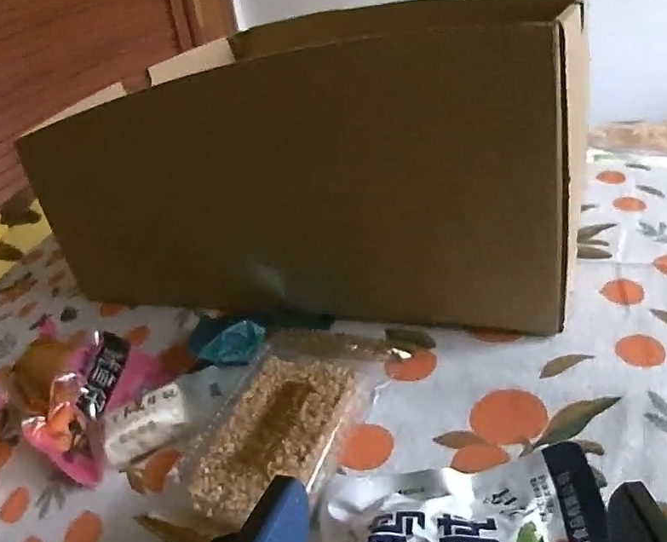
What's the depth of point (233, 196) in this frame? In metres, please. 0.22 m
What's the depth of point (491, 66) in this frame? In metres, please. 0.15 m
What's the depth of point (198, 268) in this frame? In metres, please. 0.26 m
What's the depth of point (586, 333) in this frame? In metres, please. 0.19 m
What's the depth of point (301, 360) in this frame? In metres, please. 0.20 m
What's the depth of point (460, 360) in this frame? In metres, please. 0.20 m
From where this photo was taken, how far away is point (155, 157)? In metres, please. 0.23 m
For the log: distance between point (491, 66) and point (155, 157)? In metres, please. 0.15 m
